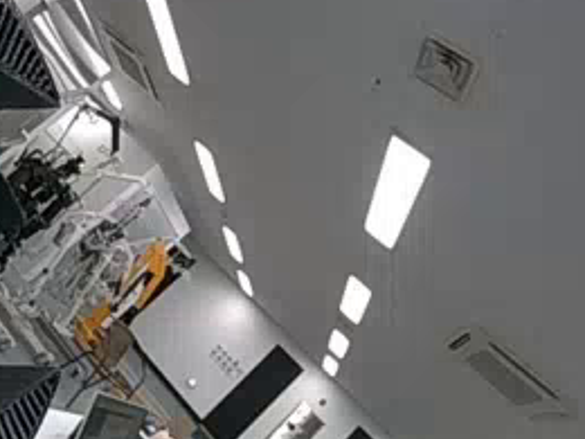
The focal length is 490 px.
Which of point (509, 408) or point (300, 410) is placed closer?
point (509, 408)

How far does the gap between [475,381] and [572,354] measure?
1.524 m

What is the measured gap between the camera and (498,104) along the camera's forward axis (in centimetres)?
228.8

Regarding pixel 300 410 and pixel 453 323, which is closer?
pixel 453 323

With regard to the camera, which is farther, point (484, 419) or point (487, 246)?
point (484, 419)

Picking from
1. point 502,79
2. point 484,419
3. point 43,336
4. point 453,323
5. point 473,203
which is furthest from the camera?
point 484,419

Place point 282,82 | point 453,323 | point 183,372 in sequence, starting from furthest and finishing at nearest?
point 183,372, point 453,323, point 282,82

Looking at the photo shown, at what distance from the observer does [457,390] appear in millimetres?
5026

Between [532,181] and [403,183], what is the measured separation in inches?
29.94

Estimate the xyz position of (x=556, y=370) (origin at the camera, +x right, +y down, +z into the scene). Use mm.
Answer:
(1756, 1018, 3468)

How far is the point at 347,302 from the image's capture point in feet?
18.231

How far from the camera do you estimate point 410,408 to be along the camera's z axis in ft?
22.041

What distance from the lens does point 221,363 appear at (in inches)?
330.19

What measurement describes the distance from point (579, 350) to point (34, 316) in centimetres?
454.2

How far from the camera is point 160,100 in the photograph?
5571mm

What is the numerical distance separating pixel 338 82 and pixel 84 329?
4.651 meters

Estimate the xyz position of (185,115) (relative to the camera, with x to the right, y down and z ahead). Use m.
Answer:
(-1.208, -1.156, 5.390)

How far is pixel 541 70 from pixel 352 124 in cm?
134.3

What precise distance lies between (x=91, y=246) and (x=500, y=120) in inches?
129.61

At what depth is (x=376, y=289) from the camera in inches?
190.04

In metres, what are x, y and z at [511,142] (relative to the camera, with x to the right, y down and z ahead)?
(0.995, -0.350, 2.387)

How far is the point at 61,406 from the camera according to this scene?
3707mm

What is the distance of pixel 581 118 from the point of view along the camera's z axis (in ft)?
6.707
